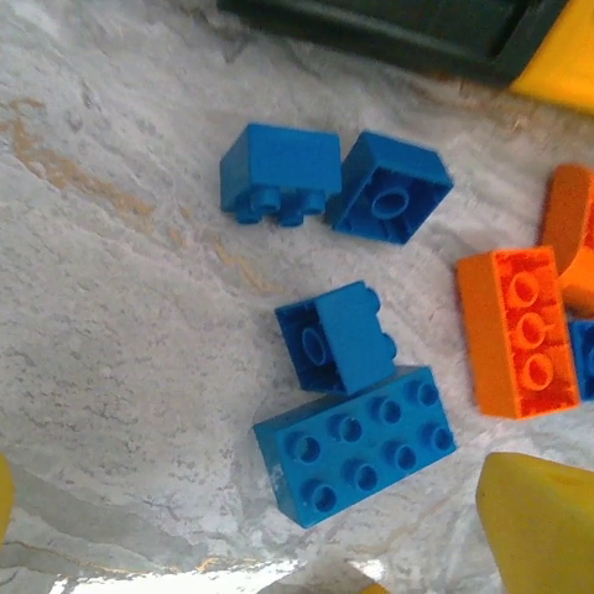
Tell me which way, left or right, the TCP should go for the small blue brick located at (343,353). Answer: right
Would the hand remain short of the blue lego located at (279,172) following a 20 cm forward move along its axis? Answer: No.
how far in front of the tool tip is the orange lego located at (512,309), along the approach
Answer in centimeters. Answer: 10.1
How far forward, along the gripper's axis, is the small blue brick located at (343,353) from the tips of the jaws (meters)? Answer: 0.057
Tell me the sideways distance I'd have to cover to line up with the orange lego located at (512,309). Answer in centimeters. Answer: right 10.5
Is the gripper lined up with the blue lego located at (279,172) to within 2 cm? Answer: No.
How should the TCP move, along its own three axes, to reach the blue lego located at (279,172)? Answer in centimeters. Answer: right 1.0, up 4.2, forward 8.2
